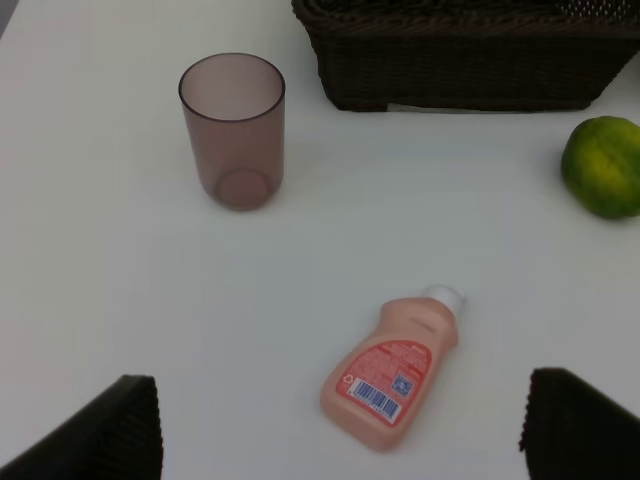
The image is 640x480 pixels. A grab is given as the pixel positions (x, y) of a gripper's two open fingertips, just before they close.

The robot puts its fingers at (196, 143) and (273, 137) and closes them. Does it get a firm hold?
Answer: No

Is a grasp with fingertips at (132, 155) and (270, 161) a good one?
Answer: No

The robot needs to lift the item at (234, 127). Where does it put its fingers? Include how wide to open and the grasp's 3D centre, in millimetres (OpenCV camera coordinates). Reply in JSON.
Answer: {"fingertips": [[169, 122], [300, 114]], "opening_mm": 90, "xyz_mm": [-62, -87, 421]}

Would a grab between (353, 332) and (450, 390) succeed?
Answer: Yes

